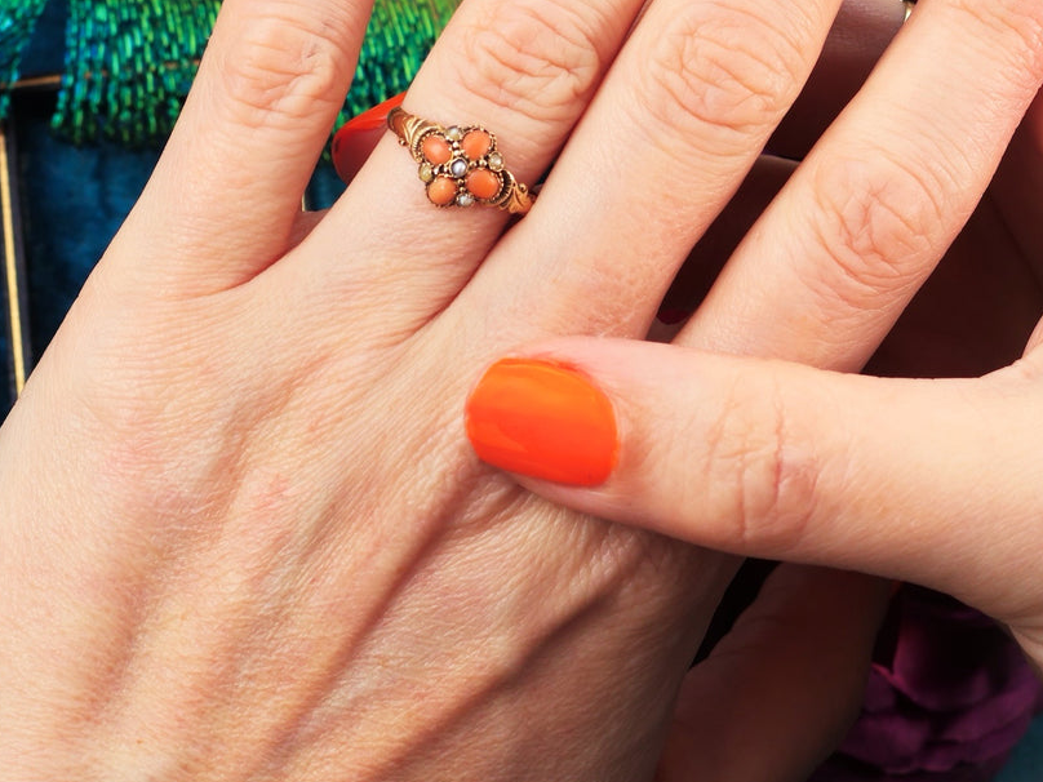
| true length of the gold ring located at [458, 164] (mm) | 17 |
| the gold ring located at [458, 164] distance to camera (mm) | 220 |
